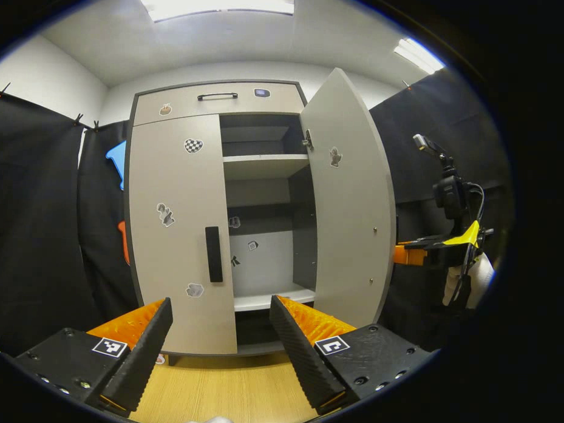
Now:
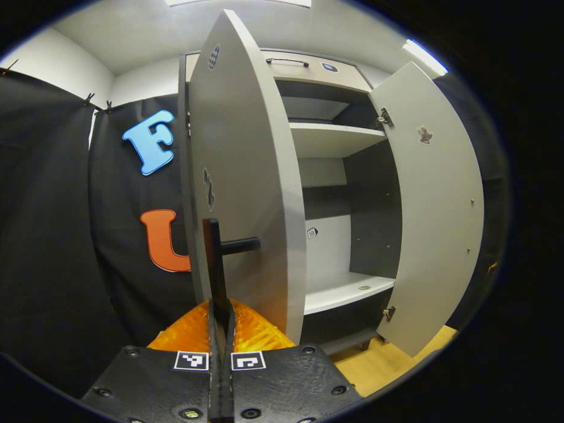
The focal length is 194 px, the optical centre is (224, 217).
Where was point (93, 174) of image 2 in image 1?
[82, 187]
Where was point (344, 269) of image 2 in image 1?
[288, 279]
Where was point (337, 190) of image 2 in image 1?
[280, 208]
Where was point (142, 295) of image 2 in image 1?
[119, 291]
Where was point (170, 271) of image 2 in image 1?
hidden
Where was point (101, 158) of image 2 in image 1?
[88, 173]
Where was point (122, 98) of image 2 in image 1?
[108, 117]
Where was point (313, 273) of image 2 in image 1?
[254, 280]
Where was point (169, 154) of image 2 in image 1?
hidden
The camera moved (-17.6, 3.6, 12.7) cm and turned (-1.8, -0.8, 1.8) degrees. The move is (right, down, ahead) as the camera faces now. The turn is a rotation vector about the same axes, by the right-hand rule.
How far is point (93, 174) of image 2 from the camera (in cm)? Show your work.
Match in image 1: (82, 187)
Lens distortion: too large to triangulate
Depth ≈ 74.8 cm
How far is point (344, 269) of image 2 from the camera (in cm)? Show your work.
Match in image 1: (288, 279)
Lens distortion: too large to triangulate
Depth ≈ 61.3 cm
